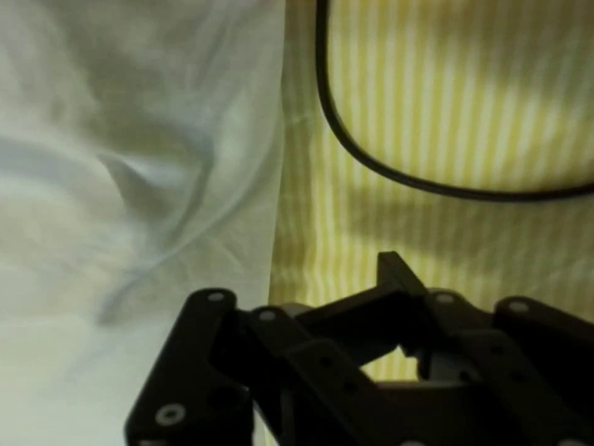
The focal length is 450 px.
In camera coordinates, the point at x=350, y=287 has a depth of 26.1 centimetres.
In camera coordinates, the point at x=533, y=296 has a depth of 21.7 centimetres.
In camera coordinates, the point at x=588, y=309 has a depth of 20.8 centimetres.
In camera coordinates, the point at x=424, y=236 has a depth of 22.6 centimetres.
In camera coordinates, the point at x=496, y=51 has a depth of 17.2 centimetres.
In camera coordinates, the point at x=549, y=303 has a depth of 21.5 centimetres.
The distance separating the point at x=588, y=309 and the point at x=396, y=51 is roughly 14.7 centimetres.
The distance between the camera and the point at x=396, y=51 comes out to 18.5 centimetres.
